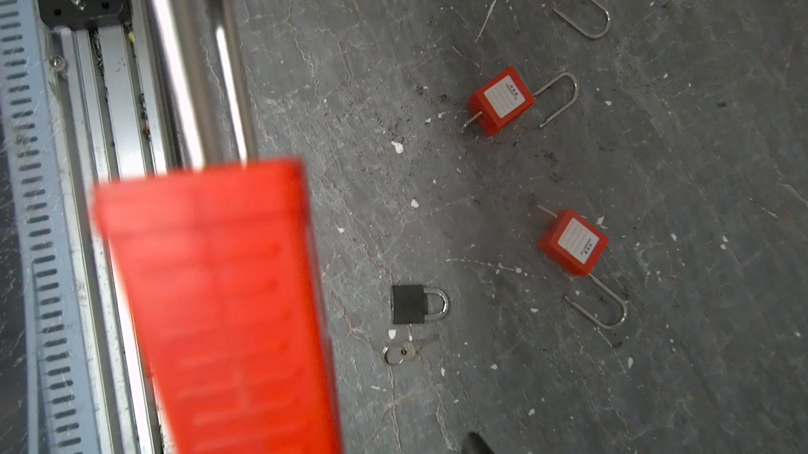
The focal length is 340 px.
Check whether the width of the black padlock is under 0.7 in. No
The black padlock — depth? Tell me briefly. That's 11.7 in.
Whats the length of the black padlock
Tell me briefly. That's around 2.1 in.
